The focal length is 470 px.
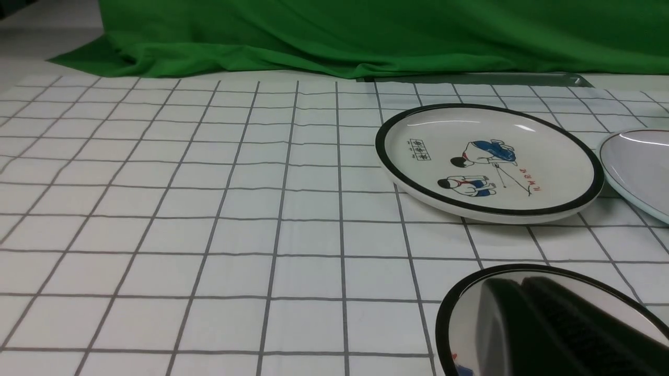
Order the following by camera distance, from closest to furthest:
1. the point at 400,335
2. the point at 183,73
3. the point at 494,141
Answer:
the point at 400,335 < the point at 494,141 < the point at 183,73

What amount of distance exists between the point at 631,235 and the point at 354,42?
386mm

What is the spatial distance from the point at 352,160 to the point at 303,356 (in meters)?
0.21

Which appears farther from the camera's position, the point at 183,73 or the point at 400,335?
the point at 183,73

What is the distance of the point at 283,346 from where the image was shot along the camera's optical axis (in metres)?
0.27

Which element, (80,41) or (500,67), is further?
(80,41)

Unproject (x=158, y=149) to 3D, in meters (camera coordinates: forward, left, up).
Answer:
(0.438, 0.164, 0.041)

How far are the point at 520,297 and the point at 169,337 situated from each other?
0.22 metres

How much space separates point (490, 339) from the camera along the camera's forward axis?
0.11 metres

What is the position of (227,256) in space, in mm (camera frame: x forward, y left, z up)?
(325, 75, -43)

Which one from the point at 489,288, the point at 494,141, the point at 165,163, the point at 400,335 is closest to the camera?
the point at 489,288

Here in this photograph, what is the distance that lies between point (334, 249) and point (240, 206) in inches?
3.48

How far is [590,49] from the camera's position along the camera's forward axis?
609 mm

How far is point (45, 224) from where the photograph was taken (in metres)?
0.35

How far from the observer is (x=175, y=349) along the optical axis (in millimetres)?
263

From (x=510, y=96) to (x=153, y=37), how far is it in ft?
1.47

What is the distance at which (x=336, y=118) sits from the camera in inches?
19.87

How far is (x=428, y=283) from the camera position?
12.22 inches

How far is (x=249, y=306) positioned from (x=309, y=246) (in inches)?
2.59

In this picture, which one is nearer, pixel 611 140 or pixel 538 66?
pixel 611 140

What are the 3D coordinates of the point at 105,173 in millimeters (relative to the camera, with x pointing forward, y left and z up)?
(403, 195, 17)

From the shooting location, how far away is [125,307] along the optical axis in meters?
0.29

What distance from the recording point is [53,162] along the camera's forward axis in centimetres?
41.4
